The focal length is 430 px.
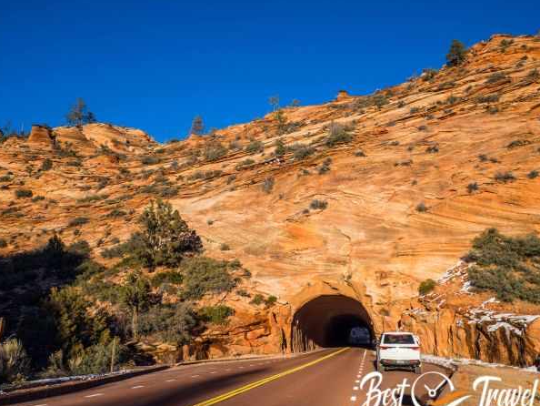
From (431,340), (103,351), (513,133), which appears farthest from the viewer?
(513,133)

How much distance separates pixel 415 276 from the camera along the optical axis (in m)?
27.8

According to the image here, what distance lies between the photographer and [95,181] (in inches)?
2311

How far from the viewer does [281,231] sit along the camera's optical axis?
121ft

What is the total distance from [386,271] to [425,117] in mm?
20712

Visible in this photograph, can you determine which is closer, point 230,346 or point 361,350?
point 230,346

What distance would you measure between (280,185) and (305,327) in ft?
45.7

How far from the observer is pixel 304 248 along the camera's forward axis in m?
34.8

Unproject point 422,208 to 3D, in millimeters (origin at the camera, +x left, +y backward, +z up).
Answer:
(-11397, -31984, -440)

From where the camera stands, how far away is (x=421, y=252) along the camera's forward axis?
29041 mm

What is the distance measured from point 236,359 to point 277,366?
7.43m

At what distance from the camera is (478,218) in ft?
96.7

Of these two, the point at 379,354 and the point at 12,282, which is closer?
the point at 379,354

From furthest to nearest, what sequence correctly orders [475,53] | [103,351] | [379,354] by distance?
[475,53] > [103,351] > [379,354]

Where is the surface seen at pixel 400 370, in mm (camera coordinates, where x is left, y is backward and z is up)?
(-5257, -17269, -6763)

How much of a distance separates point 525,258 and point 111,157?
59039 mm

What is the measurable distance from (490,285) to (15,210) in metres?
51.4

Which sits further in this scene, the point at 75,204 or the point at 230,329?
the point at 75,204

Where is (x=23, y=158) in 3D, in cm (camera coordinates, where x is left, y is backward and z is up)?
(3648, -6229, 652)

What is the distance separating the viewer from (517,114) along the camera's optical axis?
1429 inches

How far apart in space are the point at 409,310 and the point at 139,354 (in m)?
16.4

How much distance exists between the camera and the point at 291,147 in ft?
161

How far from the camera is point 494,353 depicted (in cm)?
1760
